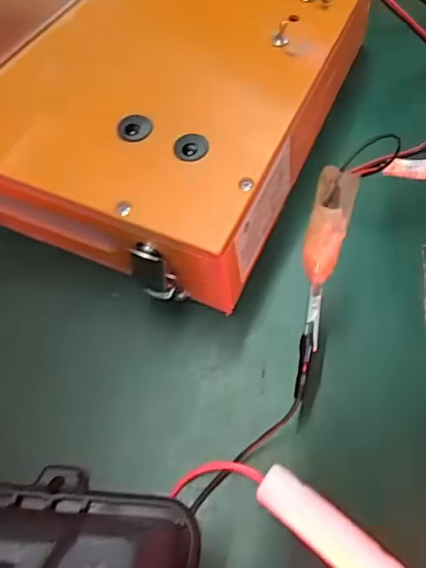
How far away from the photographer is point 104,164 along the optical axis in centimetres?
23.6

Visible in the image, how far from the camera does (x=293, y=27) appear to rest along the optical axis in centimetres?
22.2

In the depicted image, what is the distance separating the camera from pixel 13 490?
0.660ft

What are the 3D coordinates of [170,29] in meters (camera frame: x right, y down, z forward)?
(-0.025, -0.138, 0.256)

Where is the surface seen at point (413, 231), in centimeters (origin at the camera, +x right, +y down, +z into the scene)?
(10.0, -2.5, 23.6)

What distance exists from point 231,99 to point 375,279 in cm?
11.8

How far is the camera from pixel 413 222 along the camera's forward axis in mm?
236

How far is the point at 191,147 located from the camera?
7.59 inches

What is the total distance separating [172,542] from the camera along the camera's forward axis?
19.1cm

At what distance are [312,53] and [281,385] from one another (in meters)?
0.156

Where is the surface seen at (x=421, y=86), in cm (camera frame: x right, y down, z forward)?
(12.6, -11.9, 26.8)

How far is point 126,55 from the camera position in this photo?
9.67 inches

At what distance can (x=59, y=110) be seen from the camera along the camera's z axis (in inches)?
8.97

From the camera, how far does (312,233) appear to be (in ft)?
0.589
